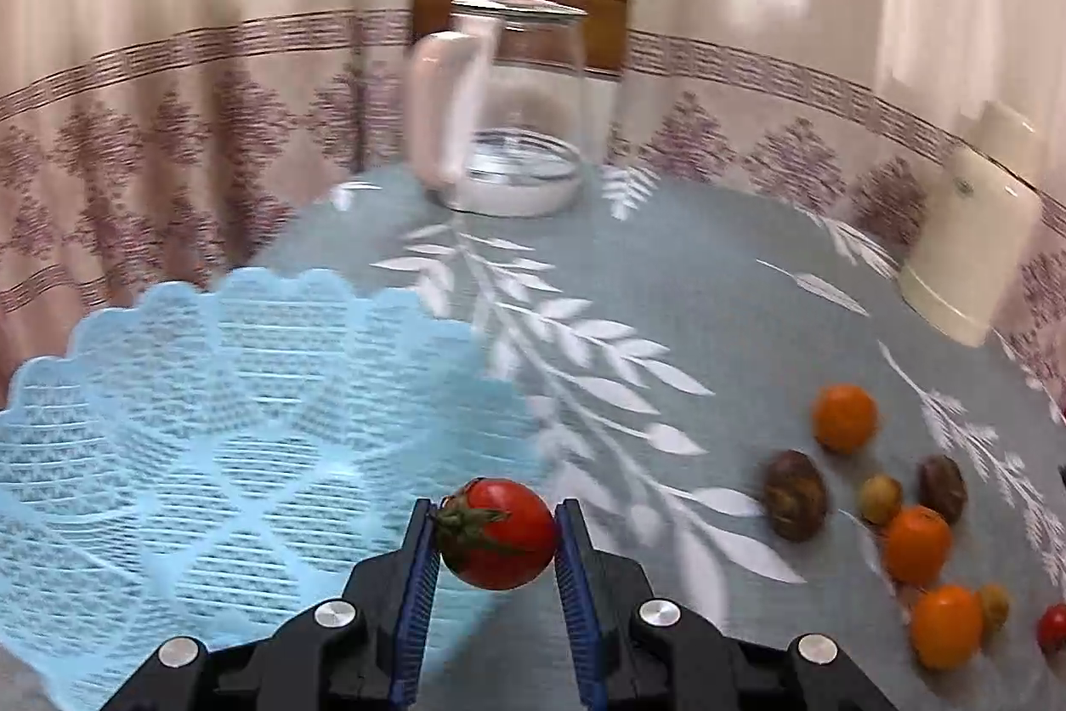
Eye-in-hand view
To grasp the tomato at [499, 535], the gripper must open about 2.5 cm.
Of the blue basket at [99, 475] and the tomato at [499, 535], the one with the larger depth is the blue basket.
